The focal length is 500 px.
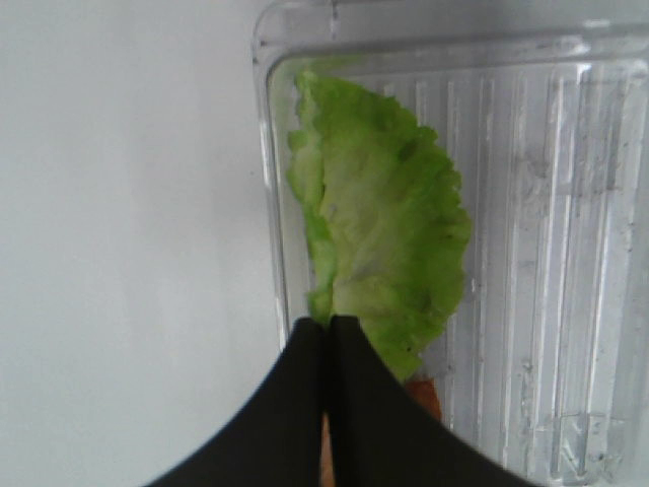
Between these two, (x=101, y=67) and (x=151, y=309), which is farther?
(x=151, y=309)

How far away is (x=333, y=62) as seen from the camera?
0.170m

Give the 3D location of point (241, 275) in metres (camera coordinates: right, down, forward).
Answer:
(-0.031, 0.021, 0.191)

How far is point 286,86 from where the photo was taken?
17.2 cm

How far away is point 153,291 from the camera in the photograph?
19.3 cm

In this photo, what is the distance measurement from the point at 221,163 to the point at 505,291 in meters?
0.117

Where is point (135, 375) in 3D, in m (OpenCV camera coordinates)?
(-0.075, 0.062, 0.203)

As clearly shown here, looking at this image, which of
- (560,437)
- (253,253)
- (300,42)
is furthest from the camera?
(560,437)

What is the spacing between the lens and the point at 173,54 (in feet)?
0.554

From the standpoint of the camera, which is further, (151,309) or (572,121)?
(151,309)

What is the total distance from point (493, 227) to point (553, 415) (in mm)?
86

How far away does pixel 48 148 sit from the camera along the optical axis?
0.584ft

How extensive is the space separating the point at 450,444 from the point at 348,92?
0.402 feet

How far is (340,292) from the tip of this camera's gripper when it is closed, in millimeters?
59

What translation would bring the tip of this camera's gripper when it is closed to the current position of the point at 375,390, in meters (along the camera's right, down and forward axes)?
(0.009, -0.003, -0.036)

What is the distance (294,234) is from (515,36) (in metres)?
0.102

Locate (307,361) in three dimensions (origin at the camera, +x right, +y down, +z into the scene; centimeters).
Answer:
(-0.3, 2.6, 9.4)

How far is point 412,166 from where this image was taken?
0.172m

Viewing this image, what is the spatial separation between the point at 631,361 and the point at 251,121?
0.572 feet

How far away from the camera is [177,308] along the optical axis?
195 mm

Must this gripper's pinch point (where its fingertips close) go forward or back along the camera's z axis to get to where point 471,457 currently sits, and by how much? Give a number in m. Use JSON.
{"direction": "back", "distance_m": 0.056}

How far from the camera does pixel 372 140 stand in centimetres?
16.9

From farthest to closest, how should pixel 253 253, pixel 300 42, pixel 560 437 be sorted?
pixel 560 437, pixel 253 253, pixel 300 42

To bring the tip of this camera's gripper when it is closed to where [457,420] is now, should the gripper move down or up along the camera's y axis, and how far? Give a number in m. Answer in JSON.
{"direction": "down", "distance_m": 0.050}

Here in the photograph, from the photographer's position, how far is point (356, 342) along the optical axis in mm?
102

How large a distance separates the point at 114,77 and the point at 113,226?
5.3cm

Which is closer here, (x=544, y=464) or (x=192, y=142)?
(x=192, y=142)
